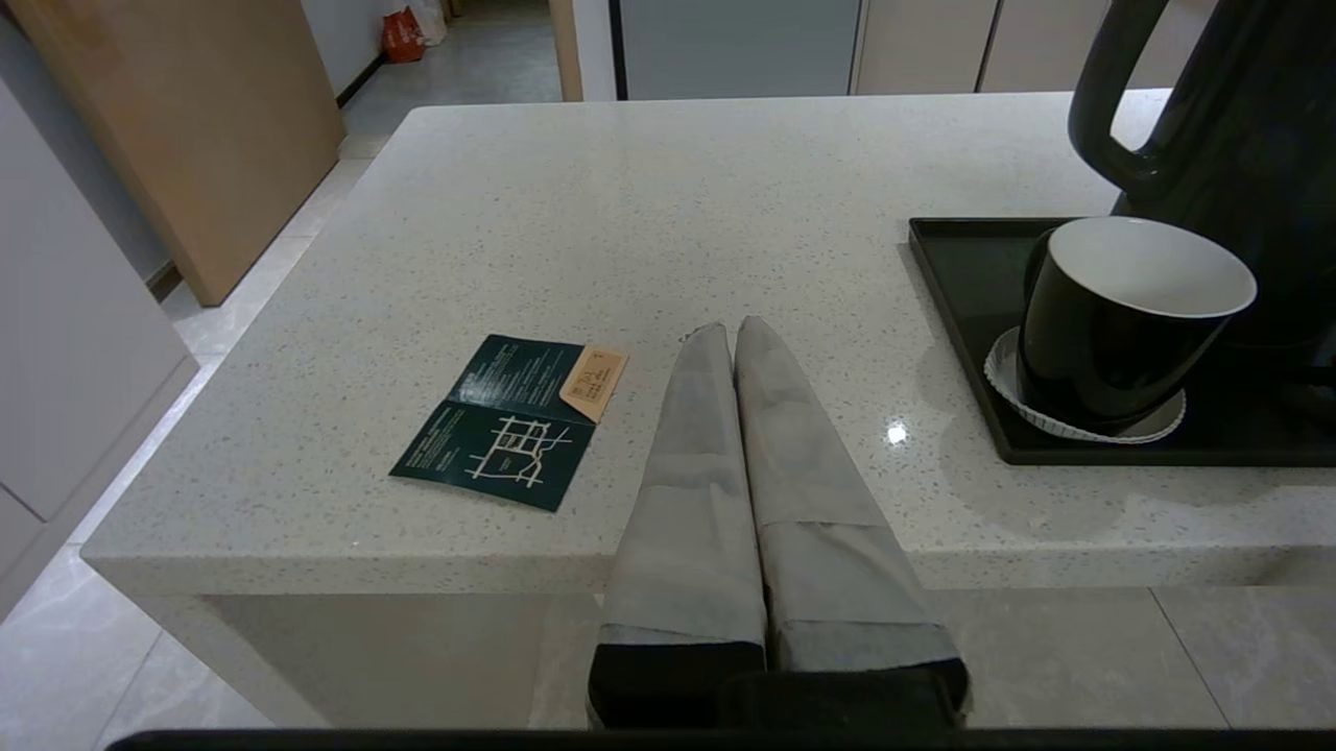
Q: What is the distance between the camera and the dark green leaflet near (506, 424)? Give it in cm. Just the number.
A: 39.1
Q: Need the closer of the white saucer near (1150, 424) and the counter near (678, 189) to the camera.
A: white saucer
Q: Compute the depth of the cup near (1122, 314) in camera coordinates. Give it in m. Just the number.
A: 0.307
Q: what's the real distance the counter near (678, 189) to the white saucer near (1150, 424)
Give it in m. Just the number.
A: 0.399
